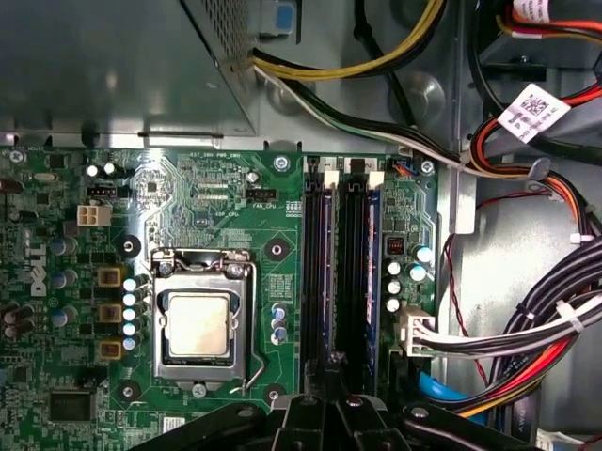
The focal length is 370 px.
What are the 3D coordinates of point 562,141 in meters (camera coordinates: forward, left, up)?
(0.121, -0.086, 0.029)

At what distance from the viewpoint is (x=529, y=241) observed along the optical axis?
20.4 cm

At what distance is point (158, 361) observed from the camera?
0.606 feet

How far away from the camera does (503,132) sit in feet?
0.500

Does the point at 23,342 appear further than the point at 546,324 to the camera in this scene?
Yes

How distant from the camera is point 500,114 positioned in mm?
126

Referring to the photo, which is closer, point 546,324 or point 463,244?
point 546,324

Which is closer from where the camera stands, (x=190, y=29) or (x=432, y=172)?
(x=190, y=29)

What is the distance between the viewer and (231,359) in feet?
0.609

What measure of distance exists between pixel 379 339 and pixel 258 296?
64 mm

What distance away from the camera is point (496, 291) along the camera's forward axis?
20.5 cm

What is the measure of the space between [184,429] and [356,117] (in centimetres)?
15.2

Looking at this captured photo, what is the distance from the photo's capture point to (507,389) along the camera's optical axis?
0.139 metres

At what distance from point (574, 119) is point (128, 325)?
19.7 centimetres

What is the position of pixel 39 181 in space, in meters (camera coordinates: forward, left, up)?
(0.187, 0.132, 0.025)

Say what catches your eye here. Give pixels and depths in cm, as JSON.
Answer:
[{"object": "processor socket", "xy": [198, 324], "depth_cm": 18.4}]

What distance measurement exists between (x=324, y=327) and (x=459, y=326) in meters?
0.075

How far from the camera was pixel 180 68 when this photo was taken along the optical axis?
0.342 ft
